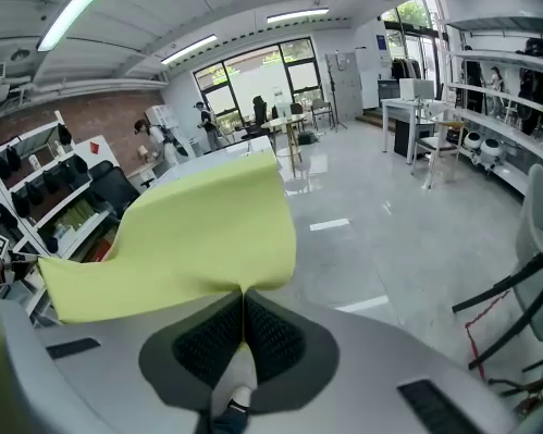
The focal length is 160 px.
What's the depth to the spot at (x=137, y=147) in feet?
Approx. 8.6 feet.
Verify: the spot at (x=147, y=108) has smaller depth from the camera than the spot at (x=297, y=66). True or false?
True.
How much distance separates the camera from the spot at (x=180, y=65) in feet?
Approx. 9.8 feet.
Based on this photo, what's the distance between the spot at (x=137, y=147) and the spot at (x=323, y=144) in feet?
Approx. 12.6 feet.
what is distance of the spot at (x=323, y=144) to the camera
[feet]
Approx. 9.7 feet.
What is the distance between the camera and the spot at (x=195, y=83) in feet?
Approx. 11.3 feet.
